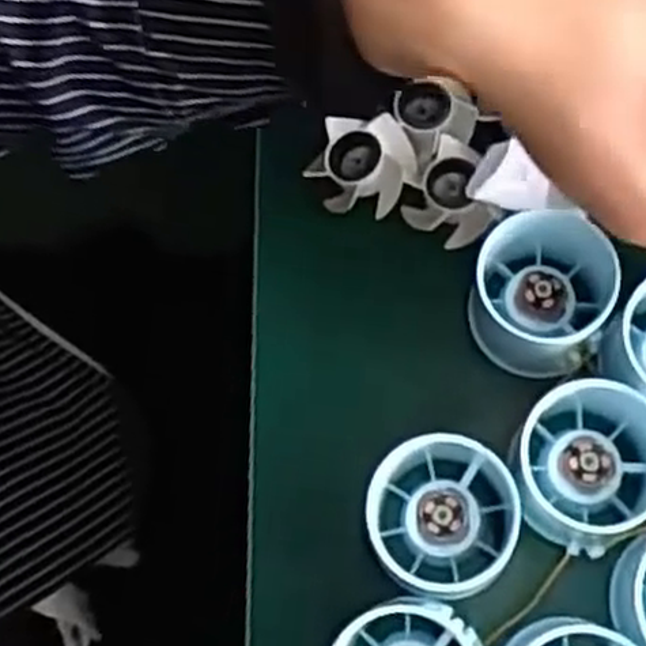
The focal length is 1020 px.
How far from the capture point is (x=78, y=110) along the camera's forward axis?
0.335 m

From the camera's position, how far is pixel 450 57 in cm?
26.1

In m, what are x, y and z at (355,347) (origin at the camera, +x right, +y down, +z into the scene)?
(0.015, 0.010, 0.452)

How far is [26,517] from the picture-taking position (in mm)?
548

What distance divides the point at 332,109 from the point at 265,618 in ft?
0.711

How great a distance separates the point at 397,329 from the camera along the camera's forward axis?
448 millimetres

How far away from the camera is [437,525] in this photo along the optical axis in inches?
14.48

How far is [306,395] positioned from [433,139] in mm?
125

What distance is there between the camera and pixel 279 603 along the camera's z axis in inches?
17.58

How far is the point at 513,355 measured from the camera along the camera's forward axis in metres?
0.391

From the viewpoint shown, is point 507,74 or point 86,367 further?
point 86,367

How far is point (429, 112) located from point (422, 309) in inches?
3.36

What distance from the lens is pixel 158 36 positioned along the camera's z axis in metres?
0.307

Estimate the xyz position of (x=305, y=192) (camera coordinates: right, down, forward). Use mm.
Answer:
(-8, -56, 437)

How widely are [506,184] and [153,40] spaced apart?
157mm

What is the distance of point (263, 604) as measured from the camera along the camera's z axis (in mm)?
449

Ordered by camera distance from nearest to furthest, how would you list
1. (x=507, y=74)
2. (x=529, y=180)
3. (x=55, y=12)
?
(x=507, y=74), (x=55, y=12), (x=529, y=180)

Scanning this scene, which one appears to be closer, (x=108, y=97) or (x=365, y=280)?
(x=108, y=97)

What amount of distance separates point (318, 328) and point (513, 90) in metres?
0.207

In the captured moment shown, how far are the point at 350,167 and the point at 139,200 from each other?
283 millimetres

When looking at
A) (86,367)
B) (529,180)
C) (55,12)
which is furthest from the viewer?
(86,367)

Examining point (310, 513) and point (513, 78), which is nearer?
point (513, 78)

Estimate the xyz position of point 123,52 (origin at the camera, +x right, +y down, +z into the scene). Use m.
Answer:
(-0.062, -0.084, 0.313)
